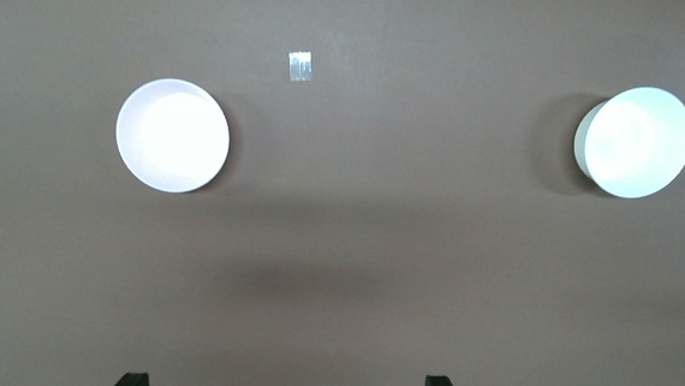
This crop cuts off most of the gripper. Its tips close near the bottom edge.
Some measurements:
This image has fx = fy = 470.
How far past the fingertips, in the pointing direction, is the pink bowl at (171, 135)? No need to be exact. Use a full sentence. In the gripper's forward direction, the gap from the tips to the pink bowl at (171, 135) measures 38 cm.
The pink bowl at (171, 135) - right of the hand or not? no
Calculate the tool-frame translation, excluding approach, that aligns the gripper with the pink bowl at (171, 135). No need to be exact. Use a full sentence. Aligning the claw with the pink bowl at (171, 135) in the gripper frame takes 16 cm to the left and 11 cm up.
